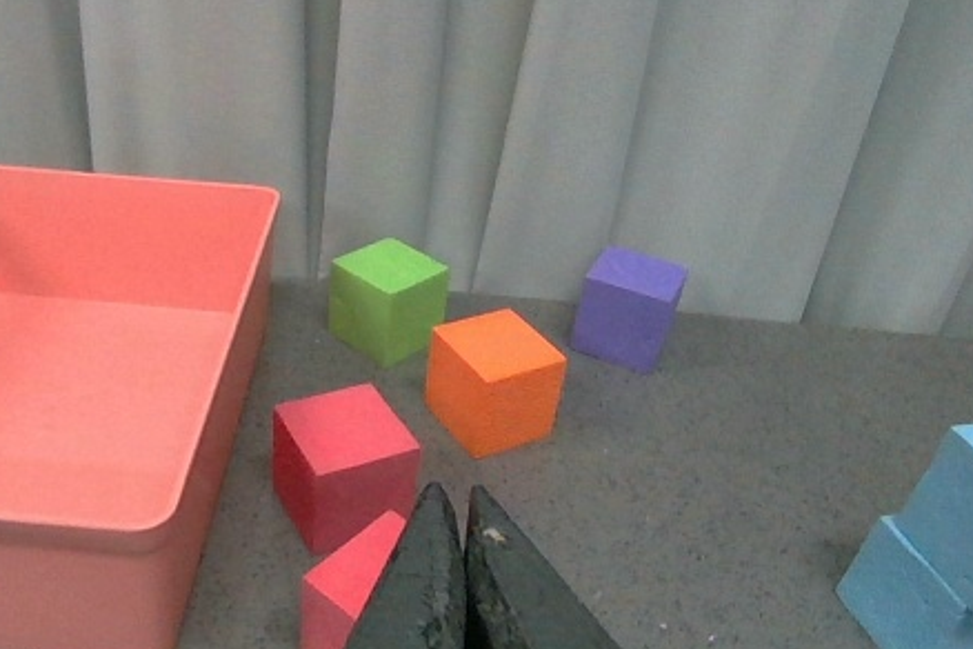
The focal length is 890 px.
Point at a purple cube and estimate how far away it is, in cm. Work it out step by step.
Location: (632, 296)
Edges: (609, 359), (644, 253)
Size in the image = sqrt((644 - 609)**2 + (359 - 253)**2) = 112 px
True size ~ 8.0 cm
Distance from the camera = focal length * true size / size in the image = 890 * 8.0 / 112 = 63.6 cm
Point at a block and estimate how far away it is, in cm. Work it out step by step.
Location: (492, 370)
Edges: (426, 398), (564, 366)
Size in the image = sqrt((564 - 426)**2 + (398 - 366)**2) = 142 px
True size ~ 9.1 cm
Distance from the camera = focal length * true size / size in the image = 890 * 9.1 / 142 = 57.0 cm
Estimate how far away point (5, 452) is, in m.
0.523
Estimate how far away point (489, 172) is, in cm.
67.8
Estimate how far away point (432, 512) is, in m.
0.092
